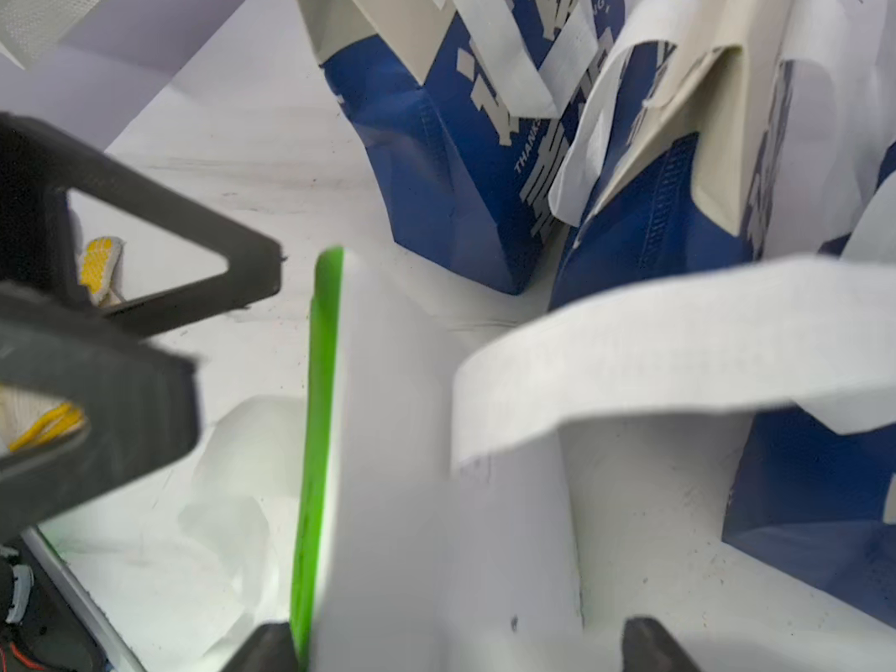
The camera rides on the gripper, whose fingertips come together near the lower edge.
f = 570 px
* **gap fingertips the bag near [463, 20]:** 10 inches
